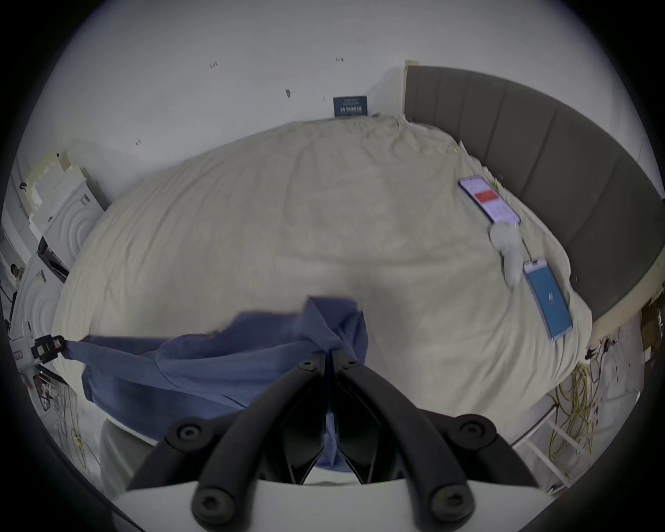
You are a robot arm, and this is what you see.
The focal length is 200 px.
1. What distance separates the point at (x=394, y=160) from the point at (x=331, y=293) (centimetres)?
39.2
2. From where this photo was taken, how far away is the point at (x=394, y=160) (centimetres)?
44.4
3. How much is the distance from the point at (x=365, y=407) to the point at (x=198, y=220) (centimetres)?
48.8
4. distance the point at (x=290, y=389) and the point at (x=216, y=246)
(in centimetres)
34.4
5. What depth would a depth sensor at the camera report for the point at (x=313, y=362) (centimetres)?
9.0
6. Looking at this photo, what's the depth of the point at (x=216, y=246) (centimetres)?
33.0
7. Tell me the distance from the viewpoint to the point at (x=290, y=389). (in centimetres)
6.7
